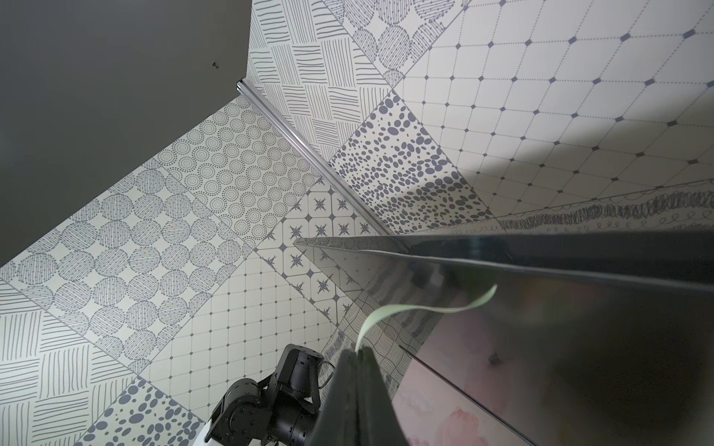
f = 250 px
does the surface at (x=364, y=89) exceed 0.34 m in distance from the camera yes
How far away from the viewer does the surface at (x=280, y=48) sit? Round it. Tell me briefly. Estimated at 0.59 m.
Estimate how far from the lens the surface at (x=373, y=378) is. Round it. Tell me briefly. The depth is 0.08 m.
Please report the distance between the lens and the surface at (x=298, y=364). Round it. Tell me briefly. It's about 0.42 m away.
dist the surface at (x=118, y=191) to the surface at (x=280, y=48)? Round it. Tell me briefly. They're about 0.50 m apart.
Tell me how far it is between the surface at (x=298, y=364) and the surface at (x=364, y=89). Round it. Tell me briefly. Around 0.51 m.
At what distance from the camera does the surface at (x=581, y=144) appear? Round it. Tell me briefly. Roughly 0.35 m from the viewpoint.
